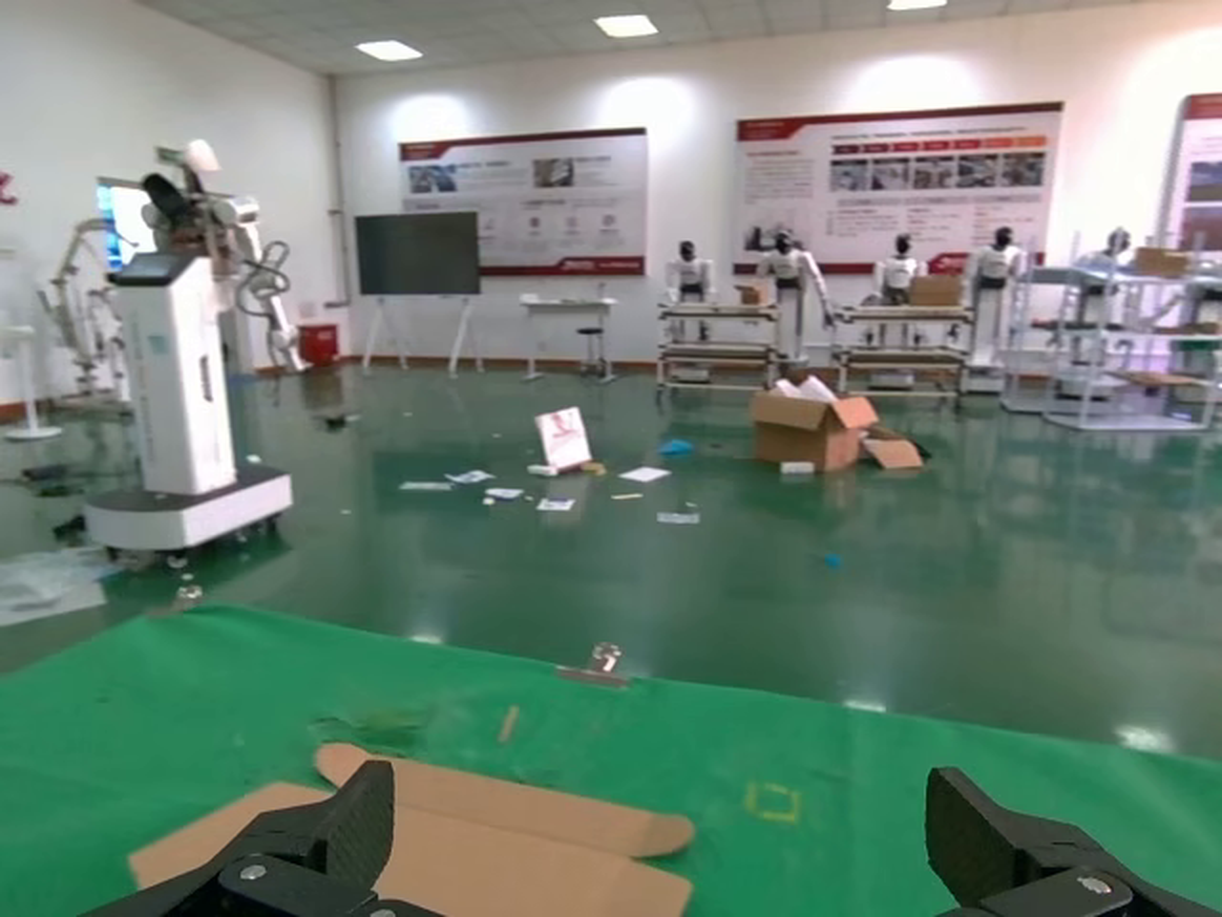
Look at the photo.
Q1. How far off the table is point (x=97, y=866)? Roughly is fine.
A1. Its height is 0 inches.

